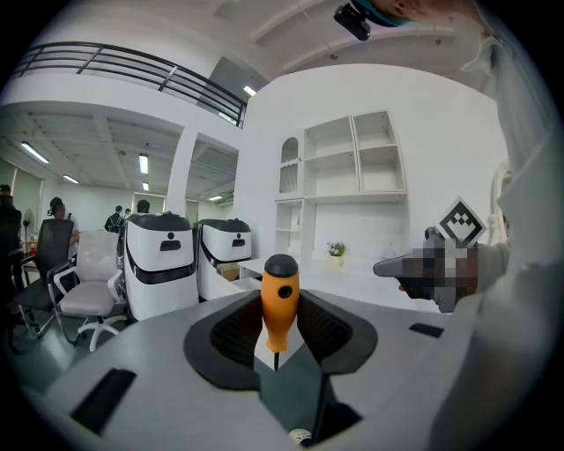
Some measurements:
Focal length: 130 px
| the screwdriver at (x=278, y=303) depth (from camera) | 91 mm |
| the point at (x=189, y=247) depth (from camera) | 995 mm |
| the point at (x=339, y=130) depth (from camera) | 945 mm |
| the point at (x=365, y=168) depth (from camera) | 910 mm |
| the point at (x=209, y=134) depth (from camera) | 1625 mm |
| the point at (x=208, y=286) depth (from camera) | 1138 mm |
